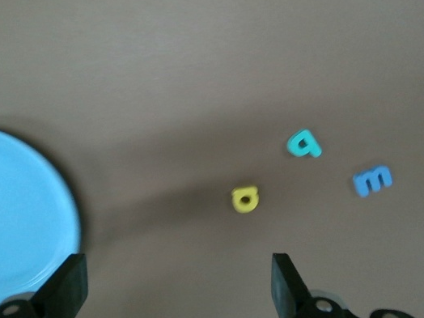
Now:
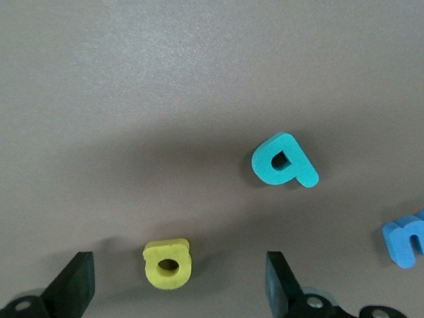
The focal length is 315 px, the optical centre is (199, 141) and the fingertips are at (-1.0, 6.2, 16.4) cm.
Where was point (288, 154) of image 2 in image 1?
[306, 140]
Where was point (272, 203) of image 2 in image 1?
[298, 166]
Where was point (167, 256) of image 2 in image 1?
[245, 194]
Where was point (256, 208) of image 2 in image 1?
[290, 169]
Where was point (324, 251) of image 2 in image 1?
[324, 190]
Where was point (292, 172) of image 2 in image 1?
[308, 149]
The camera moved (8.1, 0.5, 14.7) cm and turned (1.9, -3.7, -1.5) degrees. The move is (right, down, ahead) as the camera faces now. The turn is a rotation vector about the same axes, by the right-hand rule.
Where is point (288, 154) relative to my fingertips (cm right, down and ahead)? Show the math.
Same point in image 1: (306, 140)
Lens distortion: small
Corrected for the turn = (306, 140) rotated by (-1.9, 3.7, 1.5) degrees = (329, 154)
Disparity in x = 329 − 288 = 41 px
Pixels from centre = 329 − 199 = 130 px
Depth = (focal length × move right − pixels from centre × move ahead) ÷ disparity = (315 × 8.1 − 130 × 14.7) ÷ 41 = (2551.5 − 1911) ÷ 41 = 640.5 ÷ 41 = 15.6 cm
Right of the camera = (x − centre x) × depth ÷ focal length = (288 − 199) × 15.6 ÷ 315 = 4.4 cm
Down from the camera = (y − centre y) × depth ÷ focal length = (154 − 141) × 15.6 ÷ 315 = 0.6 cm
From the fingertips = (right, down, depth) − fingertips = (4.4, 0.6, 15.6) − (-1.0, 6.2, 16.4) = (5.4, -5.6, -0.8) cm
Between the fingers? no
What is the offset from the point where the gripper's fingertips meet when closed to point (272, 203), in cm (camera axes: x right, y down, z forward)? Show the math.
Same point in image 1: (298, 166)
Lens distortion: small
Corrected for the turn = (298, 166) rotated by (-1.9, 3.7, 1.5) degrees = (320, 180)
Disparity in x = 320 − 272 = 48 px
Pixels from centre = 320 − 199 = 121 px
Depth = (focal length × move right − pixels from centre × move ahead) ÷ disparity = (315 × 8.1 − 121 × 14.7) ÷ 48 = (2551.5 − 1778.7) ÷ 48 = 772.8 ÷ 48 = 16.1 cm
Right of the camera = (x − centre x) × depth ÷ focal length = (272 − 199) × 16.1 ÷ 315 = 3.7 cm
Down from the camera = (y − centre y) × depth ÷ focal length = (203 − 141) × 16.1 ÷ 315 = 3.2 cm
From the fingertips = (right, down, depth) − fingertips = (3.7, 3.2, 16.1) − (-1.0, 6.2, 16.4) = (4.7, -3.0, -0.3) cm
Between the fingers? no
